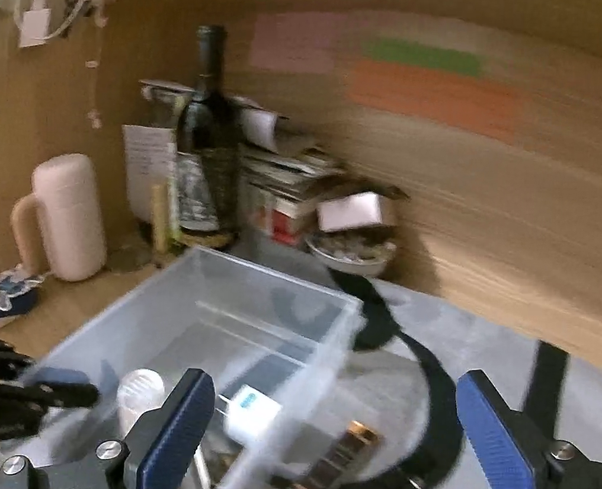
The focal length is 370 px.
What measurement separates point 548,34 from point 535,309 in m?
0.323

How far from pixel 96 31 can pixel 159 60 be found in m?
0.118

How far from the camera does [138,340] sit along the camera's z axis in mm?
280

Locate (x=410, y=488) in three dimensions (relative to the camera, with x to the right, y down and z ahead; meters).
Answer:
(0.075, 0.170, 0.207)

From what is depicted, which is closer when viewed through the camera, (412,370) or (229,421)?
(229,421)

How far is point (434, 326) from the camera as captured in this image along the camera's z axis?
1.197ft

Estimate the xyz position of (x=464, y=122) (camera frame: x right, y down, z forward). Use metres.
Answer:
(0.181, -0.143, 0.370)

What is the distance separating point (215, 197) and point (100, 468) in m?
0.339

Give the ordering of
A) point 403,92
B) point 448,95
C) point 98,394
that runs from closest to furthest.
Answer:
point 98,394
point 448,95
point 403,92

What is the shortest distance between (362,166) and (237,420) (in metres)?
0.354

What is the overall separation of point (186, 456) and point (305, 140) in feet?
1.487

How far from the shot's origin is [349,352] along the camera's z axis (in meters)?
0.331

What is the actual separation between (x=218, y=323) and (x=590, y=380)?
0.397m

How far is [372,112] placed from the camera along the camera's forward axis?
17.12 inches

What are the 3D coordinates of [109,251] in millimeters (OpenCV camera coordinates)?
(-282, 4, 487)

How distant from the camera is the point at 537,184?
0.341 metres

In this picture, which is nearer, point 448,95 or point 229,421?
point 229,421

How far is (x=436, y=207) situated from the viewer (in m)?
0.426

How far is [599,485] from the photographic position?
46 millimetres

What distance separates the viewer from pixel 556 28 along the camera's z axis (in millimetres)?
224

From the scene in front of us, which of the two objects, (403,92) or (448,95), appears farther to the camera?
(403,92)

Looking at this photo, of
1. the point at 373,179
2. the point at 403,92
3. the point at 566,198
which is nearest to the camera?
the point at 566,198

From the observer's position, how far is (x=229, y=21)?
505 millimetres
